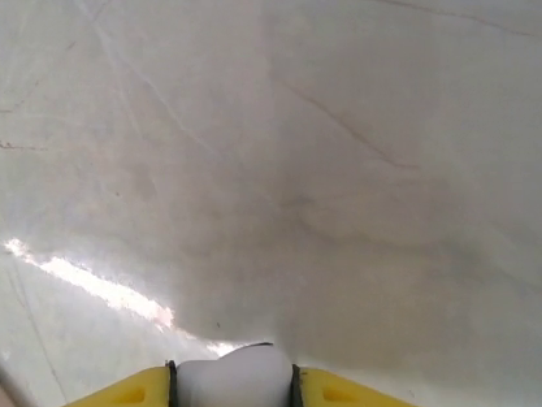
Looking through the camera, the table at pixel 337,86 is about 88 mm away.
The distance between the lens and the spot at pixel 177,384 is 83 mm.
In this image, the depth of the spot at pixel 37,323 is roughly 109 mm.
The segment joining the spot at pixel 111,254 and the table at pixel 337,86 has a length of 55 mm.
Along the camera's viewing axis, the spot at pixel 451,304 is 96 mm out.
